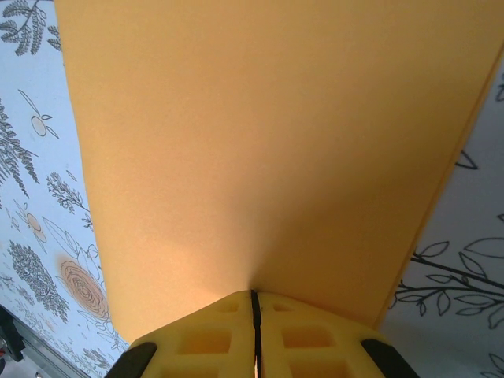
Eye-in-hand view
Query: teleop check: sideways distance from claw to the sheet near column 268, row 142? Use a full sentence.
Result: With respect to the gripper tips, the lateral displacement of the sheet near column 268, row 142 is 0.2 cm to the right.
Query: Work out how far the sheet near column 268, row 142 is from the camera's viewpoint. Use a full sentence.
Result: The sheet near column 268, row 142 lies at roughly 6.6 cm from the camera.
